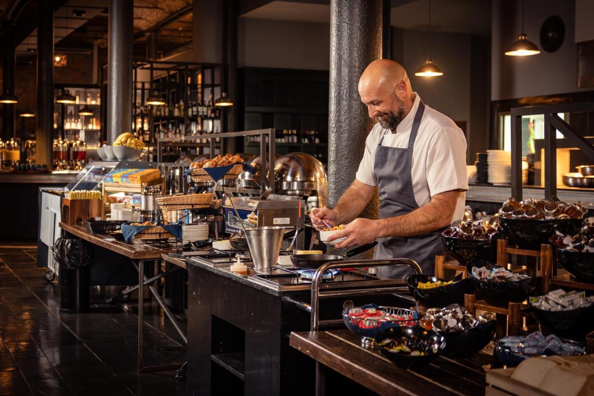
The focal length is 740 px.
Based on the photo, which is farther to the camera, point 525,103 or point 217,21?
point 217,21

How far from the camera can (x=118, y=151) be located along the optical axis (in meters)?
6.92

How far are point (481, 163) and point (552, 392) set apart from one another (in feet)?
20.1

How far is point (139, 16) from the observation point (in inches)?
685

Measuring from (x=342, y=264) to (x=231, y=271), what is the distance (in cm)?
68

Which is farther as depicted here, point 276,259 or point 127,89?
point 127,89

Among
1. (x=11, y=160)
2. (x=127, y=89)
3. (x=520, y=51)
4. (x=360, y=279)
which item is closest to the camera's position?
(x=360, y=279)

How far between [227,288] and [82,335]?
109 inches

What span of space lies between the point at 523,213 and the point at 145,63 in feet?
40.9

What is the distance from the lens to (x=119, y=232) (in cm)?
514

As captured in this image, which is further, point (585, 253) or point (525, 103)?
point (525, 103)

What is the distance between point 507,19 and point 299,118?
17.3 feet

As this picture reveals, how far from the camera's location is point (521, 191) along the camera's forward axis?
2.85 meters

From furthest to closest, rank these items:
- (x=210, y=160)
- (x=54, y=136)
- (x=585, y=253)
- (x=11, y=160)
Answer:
(x=54, y=136)
(x=11, y=160)
(x=210, y=160)
(x=585, y=253)

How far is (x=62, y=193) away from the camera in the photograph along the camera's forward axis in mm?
6693

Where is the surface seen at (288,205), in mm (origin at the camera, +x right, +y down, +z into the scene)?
(-43, 37, 3727)

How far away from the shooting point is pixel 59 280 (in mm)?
6395

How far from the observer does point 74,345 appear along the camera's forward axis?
514 centimetres

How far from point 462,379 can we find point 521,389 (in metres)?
0.25

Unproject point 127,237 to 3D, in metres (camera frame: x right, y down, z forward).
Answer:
(-1.08, 0.25, 4.68)

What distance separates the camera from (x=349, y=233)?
2753 millimetres

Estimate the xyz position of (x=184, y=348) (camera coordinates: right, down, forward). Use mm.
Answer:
(-778, 1040, 5087)

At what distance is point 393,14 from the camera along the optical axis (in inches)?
487
